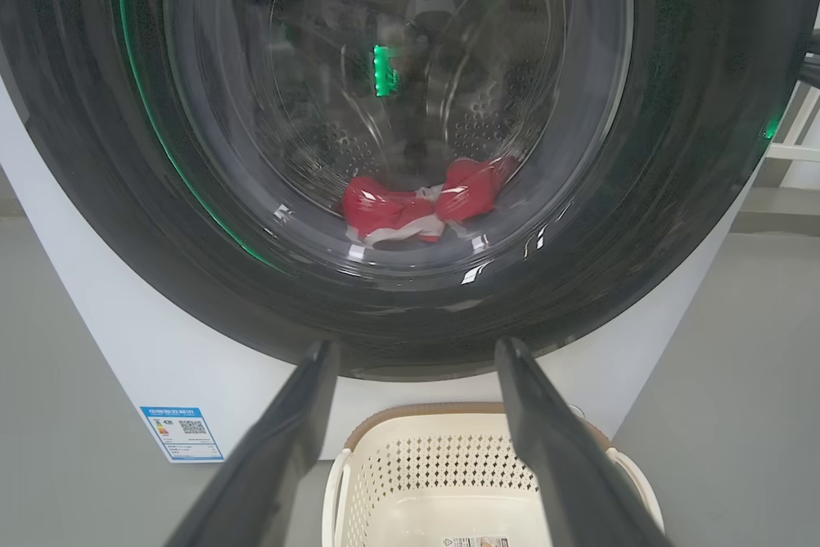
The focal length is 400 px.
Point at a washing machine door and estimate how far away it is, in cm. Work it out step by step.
Location: (98, 213)
Opposite edges: (64, 190), (742, 190)
Size in pixels = 742 - 64 = 678 px
True size: about 44.2 cm
Depth = focal length * true size / size in pixels = 400 * 44.2 / 678 = 26.1 cm
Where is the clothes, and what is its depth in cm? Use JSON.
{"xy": [393, 210], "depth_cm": 38.0}
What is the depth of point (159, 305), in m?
0.351
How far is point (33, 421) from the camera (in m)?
0.554
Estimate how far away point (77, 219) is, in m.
0.299
